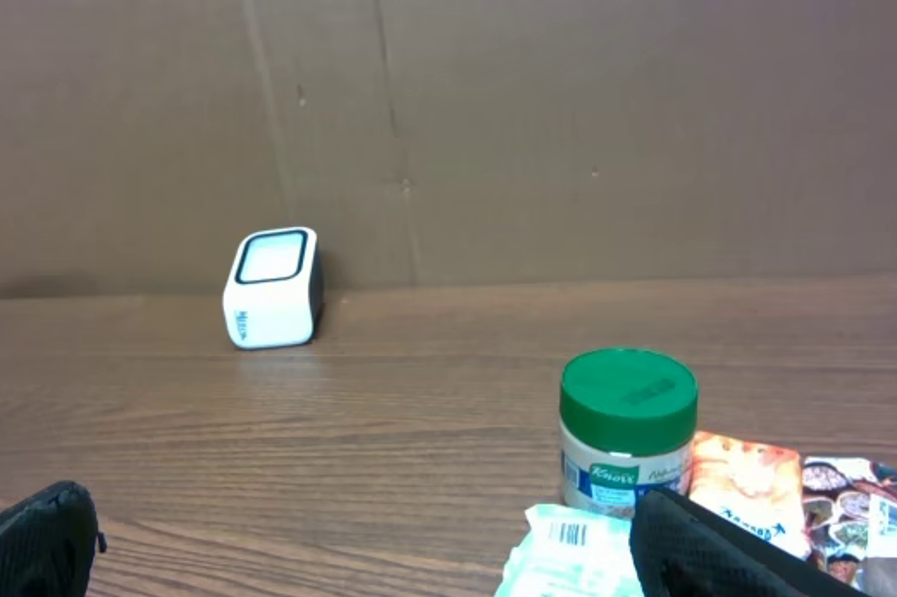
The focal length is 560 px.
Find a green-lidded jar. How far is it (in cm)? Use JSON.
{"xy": [625, 386], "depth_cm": 28.4}
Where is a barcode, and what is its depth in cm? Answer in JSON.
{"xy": [569, 532], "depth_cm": 28.6}
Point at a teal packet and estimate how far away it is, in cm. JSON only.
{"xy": [569, 573], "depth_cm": 26.4}
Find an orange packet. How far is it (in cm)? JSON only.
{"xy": [744, 484], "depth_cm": 28.4}
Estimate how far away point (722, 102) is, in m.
0.486
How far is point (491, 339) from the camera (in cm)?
51.5
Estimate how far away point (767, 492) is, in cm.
27.8
